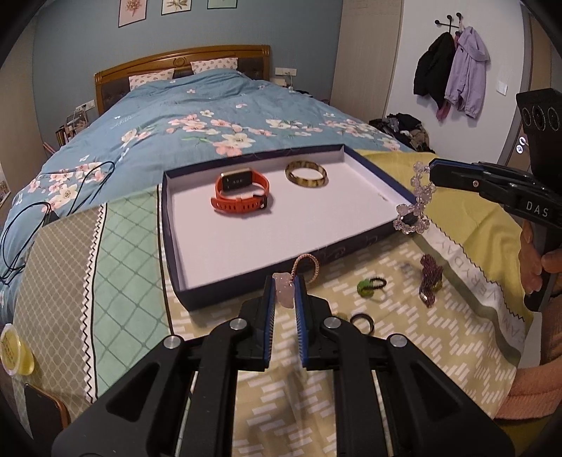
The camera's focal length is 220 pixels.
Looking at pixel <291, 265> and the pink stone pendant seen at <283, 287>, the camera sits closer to the pink stone pendant seen at <283, 287>.
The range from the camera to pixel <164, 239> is 16.5 cm.
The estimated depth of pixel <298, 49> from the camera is 181.2 cm.
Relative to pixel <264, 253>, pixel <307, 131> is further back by 54.6 cm.
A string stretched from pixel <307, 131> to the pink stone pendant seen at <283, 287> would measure 73.9 cm.
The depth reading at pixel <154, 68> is 132.3 cm.
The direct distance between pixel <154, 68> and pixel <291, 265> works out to 223.2 cm.
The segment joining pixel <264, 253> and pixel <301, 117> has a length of 89.4 cm.
